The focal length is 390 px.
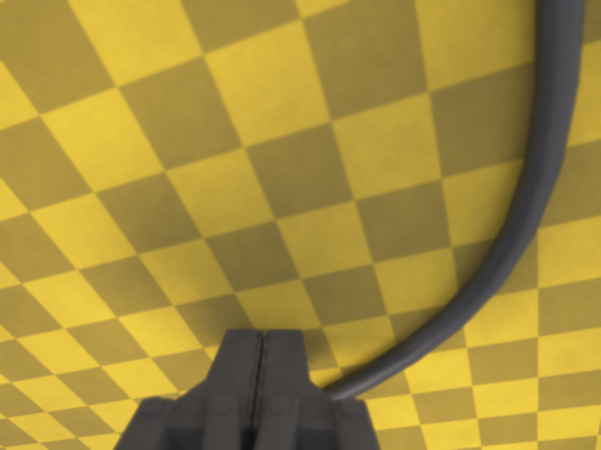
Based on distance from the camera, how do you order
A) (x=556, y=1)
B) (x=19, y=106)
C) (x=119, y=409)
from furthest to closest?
(x=119, y=409) > (x=19, y=106) > (x=556, y=1)

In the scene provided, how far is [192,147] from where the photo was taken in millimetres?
82

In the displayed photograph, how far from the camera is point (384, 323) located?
108 millimetres

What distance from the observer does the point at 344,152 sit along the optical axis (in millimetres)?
80

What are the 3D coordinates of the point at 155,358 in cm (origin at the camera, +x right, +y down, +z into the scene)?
(-4.6, 4.3, 12.3)

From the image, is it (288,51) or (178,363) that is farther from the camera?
(178,363)

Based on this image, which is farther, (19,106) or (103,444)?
(103,444)

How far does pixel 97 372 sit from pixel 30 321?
2.8 cm

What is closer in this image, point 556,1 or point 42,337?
point 556,1

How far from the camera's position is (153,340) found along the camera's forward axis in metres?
0.12

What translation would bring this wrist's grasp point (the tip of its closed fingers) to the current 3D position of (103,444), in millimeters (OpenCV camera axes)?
(-70, 51, 42)

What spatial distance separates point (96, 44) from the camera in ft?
0.23

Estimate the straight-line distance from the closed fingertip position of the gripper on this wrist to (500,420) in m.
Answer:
0.09

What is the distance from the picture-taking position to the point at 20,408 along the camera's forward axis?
14.5cm

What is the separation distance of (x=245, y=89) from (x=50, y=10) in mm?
36

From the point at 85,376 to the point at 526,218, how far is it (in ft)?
0.46

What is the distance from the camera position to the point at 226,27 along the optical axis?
0.07m

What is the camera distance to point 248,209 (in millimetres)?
89

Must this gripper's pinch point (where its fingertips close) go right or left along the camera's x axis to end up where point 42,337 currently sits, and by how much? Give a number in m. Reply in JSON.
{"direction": "left", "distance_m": 0.070}

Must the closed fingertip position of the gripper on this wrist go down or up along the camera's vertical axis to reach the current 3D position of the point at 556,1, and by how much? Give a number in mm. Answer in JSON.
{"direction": "up", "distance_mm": 73}

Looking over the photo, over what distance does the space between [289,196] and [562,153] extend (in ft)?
0.17

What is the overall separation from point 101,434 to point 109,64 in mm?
145

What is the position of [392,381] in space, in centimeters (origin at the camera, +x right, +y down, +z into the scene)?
(2.9, 5.0, 12.2)

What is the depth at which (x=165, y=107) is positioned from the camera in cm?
7.7

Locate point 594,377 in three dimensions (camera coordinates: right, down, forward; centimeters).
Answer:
(8.8, 4.6, 11.5)

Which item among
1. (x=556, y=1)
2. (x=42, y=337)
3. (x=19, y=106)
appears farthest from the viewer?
(x=42, y=337)
